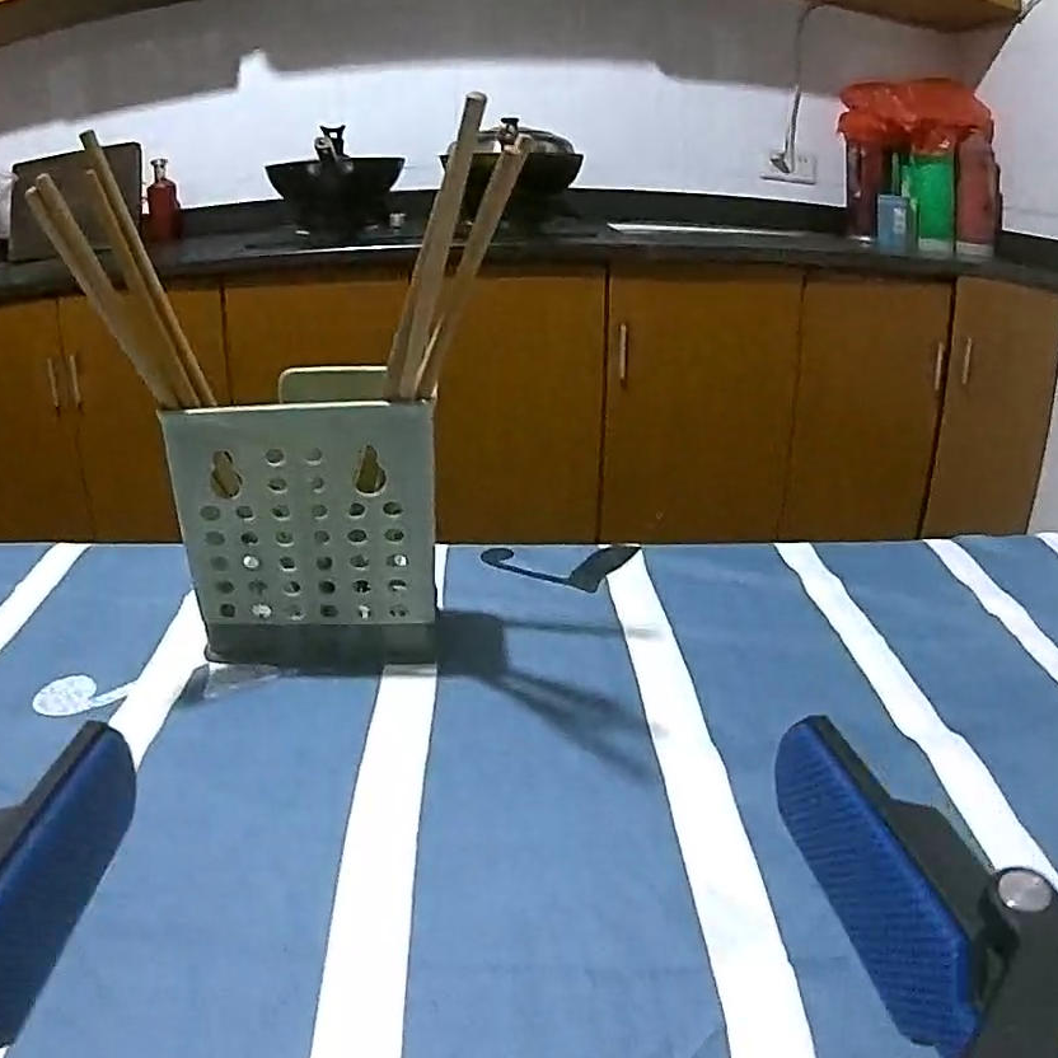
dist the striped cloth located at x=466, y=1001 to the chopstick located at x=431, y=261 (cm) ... 28
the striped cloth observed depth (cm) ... 22
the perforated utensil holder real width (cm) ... 13
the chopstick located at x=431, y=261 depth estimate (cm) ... 32
